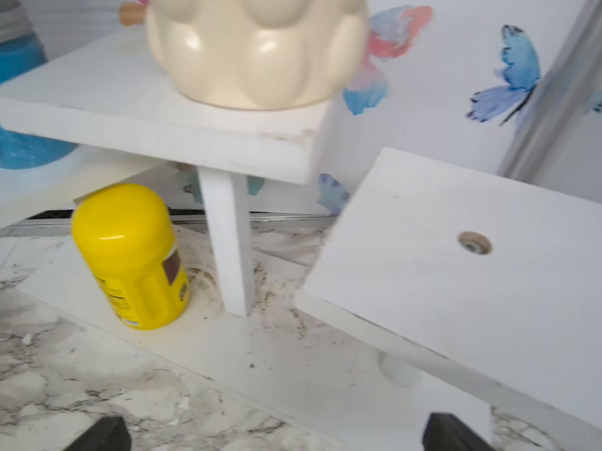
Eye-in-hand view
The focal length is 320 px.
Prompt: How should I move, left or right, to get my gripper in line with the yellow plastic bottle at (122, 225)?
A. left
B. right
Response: A.

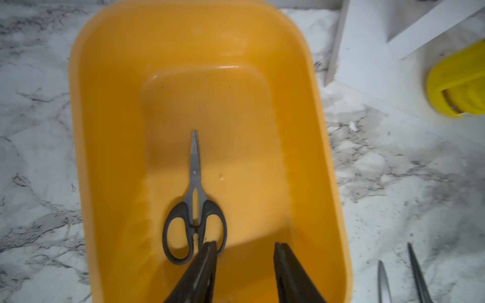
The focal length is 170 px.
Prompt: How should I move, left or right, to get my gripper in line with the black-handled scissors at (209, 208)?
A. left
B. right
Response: A.

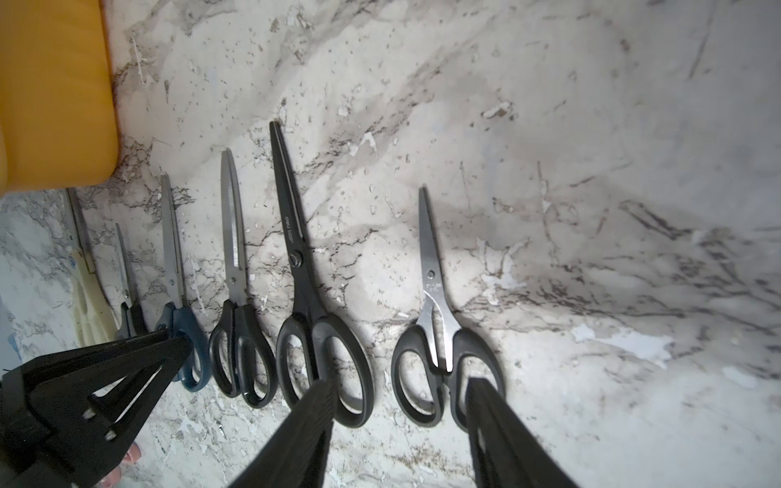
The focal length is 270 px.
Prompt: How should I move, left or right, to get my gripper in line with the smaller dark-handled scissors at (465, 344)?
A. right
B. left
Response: A.

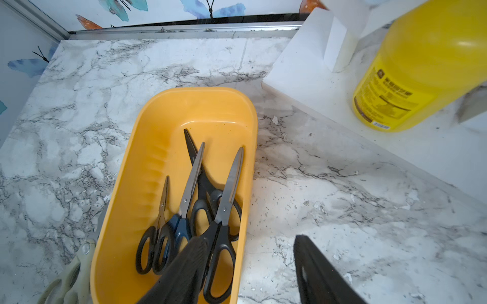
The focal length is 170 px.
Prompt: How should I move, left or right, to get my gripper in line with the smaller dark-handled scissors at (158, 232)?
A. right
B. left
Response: B.

